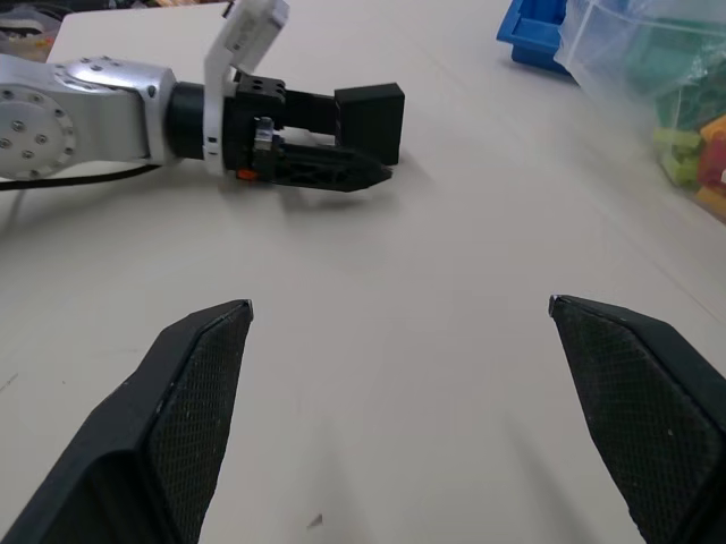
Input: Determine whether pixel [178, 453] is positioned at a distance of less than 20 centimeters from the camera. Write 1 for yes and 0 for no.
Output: 1
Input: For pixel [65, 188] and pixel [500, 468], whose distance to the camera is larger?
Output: The farther one is pixel [65, 188].
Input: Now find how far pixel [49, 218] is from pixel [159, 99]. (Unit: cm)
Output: I'd say 10.7 centimeters.
